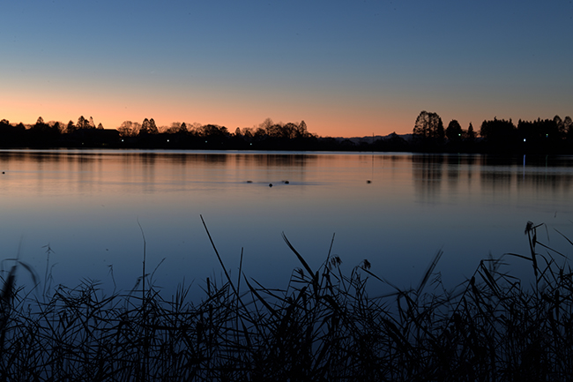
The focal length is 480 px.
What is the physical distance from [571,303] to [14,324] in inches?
276

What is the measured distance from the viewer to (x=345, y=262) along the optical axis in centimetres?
1060

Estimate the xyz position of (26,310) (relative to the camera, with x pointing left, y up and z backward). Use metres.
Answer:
(3.63, -1.67, -6.63)

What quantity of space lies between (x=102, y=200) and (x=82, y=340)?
17734mm

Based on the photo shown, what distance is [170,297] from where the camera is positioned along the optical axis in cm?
770

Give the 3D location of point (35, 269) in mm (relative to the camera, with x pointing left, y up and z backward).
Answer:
(4926, -1541, -9359)

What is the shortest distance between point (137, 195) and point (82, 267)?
583 inches

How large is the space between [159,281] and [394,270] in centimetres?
470

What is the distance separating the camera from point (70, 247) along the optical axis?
11.7 metres

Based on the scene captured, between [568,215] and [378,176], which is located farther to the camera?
[378,176]

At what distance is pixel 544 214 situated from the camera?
1831 cm

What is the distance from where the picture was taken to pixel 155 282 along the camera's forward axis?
860 centimetres

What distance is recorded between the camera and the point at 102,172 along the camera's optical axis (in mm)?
41094

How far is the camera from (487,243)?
12.7 metres

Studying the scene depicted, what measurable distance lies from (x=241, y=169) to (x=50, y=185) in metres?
23.9

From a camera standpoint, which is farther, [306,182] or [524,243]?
[306,182]

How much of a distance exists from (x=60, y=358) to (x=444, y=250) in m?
9.56

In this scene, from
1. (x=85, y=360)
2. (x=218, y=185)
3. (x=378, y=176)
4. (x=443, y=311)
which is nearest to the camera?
(x=85, y=360)

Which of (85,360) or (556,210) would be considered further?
(556,210)

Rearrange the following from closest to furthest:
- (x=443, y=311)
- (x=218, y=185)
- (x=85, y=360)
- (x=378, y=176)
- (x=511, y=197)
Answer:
(x=85, y=360) → (x=443, y=311) → (x=511, y=197) → (x=218, y=185) → (x=378, y=176)

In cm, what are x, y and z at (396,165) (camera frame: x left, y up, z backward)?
(-1466, 341, -6366)

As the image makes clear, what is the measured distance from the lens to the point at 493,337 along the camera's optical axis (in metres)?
5.39

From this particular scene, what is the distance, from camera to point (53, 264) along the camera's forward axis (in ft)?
33.2
